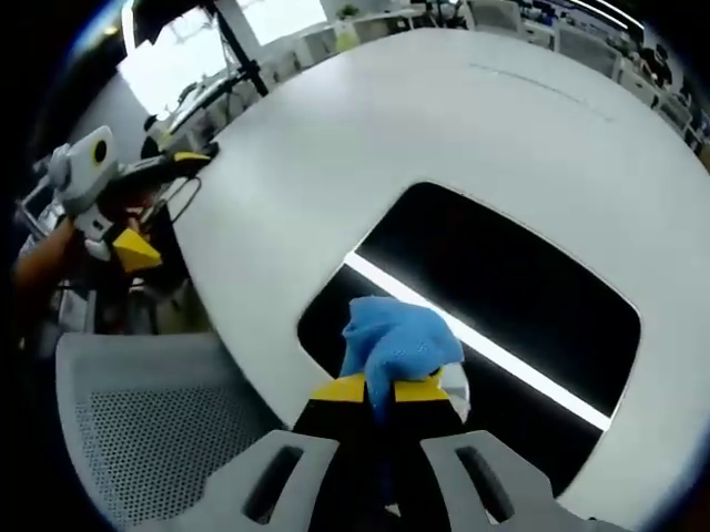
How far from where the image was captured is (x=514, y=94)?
227 millimetres

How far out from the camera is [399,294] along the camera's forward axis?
5.82 inches

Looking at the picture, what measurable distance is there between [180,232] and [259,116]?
0.985ft

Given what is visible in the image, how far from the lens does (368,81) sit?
325 millimetres

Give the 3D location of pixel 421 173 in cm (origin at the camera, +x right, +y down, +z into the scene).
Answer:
(4.7, -8.6, 19.1)

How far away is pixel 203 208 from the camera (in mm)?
275

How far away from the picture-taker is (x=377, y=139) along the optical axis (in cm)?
22.9

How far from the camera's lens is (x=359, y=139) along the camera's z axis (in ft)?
0.78

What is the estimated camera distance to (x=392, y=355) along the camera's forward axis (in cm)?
9.1

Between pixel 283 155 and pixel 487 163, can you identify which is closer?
pixel 487 163

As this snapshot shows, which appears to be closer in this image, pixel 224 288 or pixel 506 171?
pixel 506 171

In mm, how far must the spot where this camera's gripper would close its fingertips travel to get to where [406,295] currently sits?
46

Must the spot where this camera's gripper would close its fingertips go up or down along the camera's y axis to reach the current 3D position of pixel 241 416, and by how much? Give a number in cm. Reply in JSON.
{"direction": "down", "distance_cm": 6.0}

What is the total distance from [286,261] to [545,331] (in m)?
0.20

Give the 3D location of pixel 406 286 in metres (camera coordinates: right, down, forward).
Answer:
(0.025, 0.010, 0.149)

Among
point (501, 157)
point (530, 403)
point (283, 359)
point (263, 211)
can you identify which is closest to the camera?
point (530, 403)

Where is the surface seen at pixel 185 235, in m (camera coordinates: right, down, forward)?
(-0.264, -0.051, 0.263)

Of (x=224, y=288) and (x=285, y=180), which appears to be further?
(x=285, y=180)

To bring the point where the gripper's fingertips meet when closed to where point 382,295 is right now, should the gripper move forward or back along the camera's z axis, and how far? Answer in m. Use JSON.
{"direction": "forward", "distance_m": 0.023}

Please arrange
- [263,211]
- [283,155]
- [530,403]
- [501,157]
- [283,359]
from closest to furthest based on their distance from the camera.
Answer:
[530,403], [283,359], [501,157], [263,211], [283,155]

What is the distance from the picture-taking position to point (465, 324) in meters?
0.13

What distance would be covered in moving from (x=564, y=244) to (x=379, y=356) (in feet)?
0.53

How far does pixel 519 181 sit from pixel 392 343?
0.18 meters

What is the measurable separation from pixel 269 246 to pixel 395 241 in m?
0.12

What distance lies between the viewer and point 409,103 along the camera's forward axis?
0.25 metres

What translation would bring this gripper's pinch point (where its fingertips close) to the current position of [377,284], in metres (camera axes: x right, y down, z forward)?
(-0.005, -0.046, 0.027)

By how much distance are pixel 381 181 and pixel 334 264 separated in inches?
3.43
